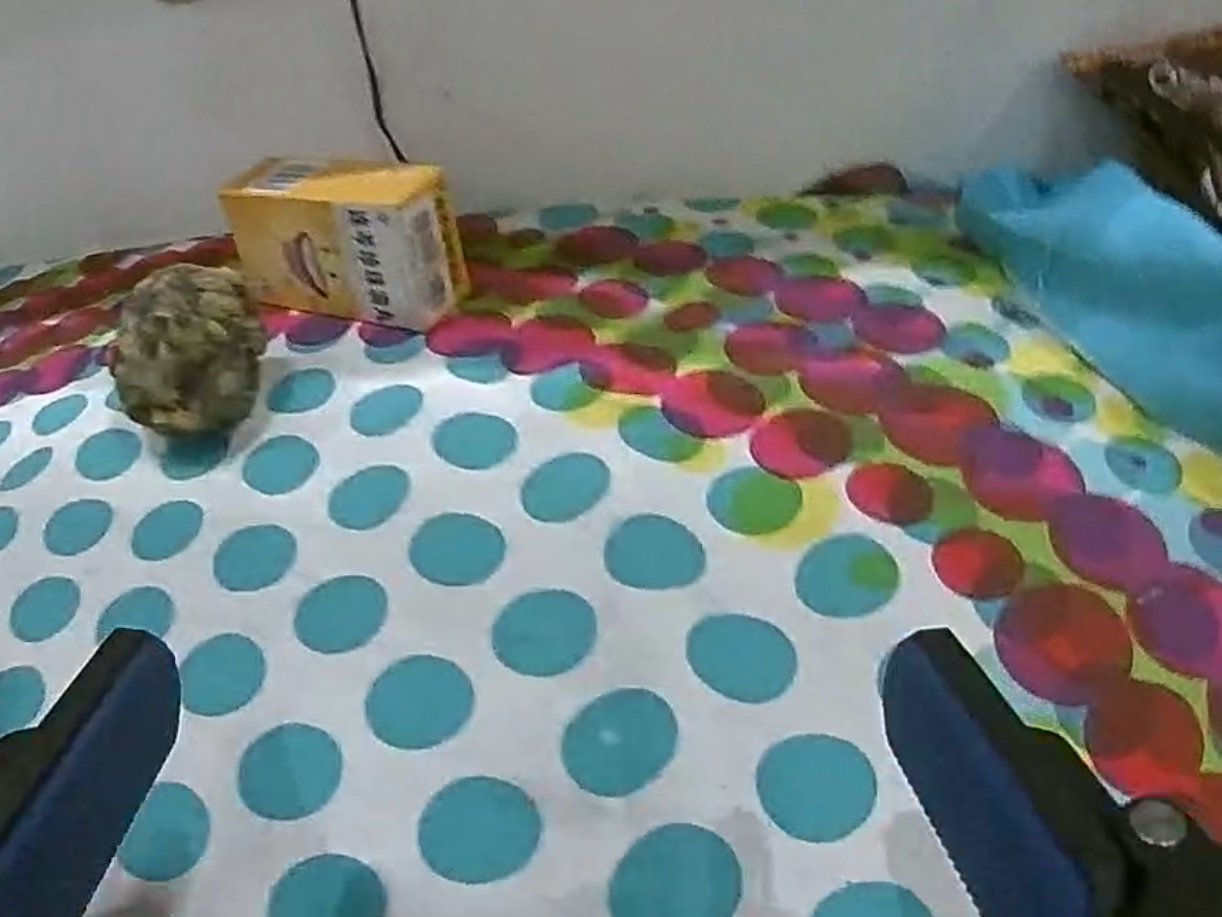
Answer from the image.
**Would you say the small yellow carton at pixel (345, 252) is wider than 3 cm?
Options: No | Yes**
Yes

**Toward the mottled green-brown ball at pixel (188, 355), how far does the small yellow carton at pixel (345, 252) need to go in each camera direction: left/right, up/down, forward/back?
Options: left by 4 cm, then down by 4 cm, then back by 5 cm | right by 4 cm, then up by 4 cm, then back by 5 cm | left by 4 cm, then up by 4 cm, then back by 5 cm | right by 4 cm, then down by 4 cm, then back by 5 cm**
left by 4 cm, then down by 4 cm, then back by 5 cm

